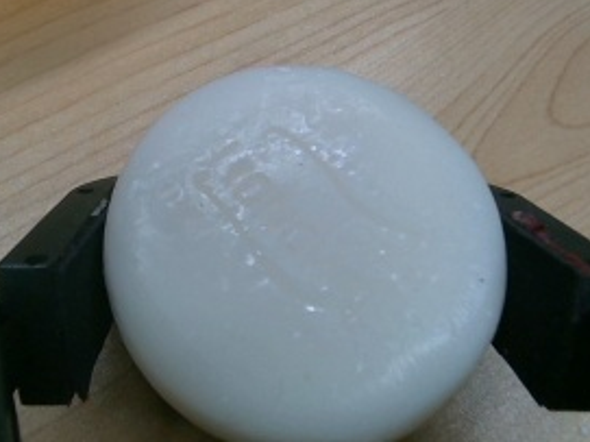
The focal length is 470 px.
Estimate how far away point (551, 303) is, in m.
0.07
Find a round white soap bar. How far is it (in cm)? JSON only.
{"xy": [303, 249], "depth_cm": 6.9}
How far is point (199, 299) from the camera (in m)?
0.07
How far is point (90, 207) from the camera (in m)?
0.08
